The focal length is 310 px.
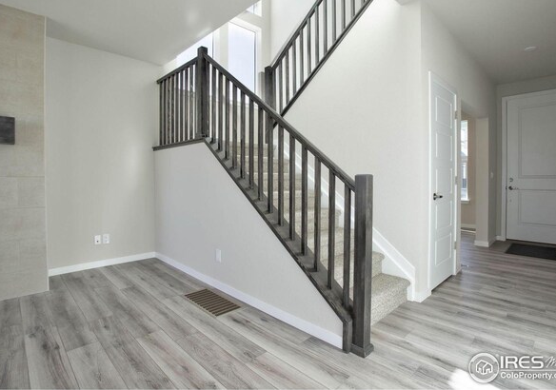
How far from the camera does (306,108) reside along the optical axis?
12.0 ft

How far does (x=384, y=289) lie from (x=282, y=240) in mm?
952

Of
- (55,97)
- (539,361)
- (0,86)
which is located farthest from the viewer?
(55,97)

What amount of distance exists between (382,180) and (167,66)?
3.32 metres

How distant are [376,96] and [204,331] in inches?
99.0

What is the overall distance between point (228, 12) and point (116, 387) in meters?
3.06

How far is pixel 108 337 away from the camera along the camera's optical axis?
81.8 inches

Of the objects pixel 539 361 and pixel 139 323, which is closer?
pixel 539 361

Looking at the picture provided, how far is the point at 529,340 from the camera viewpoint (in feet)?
6.64

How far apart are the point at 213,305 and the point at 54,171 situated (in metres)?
2.39

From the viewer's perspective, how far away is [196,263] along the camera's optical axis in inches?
132

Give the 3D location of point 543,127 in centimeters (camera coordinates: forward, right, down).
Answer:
(491, 423, -107)

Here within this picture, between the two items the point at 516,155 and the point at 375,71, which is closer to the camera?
the point at 375,71

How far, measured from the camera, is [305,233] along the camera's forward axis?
7.18 ft

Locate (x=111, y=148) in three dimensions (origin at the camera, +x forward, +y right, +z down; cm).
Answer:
(383, -204, -57)

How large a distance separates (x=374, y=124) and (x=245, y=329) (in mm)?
2146

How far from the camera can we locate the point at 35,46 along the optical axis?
2.88 metres

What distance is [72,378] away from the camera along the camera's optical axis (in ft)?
5.36

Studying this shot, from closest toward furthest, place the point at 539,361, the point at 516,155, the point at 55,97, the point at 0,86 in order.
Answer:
the point at 539,361, the point at 0,86, the point at 55,97, the point at 516,155

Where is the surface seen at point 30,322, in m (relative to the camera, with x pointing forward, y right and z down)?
(2.30, -1.83, 0.95)

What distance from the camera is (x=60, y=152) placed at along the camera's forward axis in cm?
345

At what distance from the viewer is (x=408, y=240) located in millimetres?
2753

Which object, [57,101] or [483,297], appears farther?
[57,101]
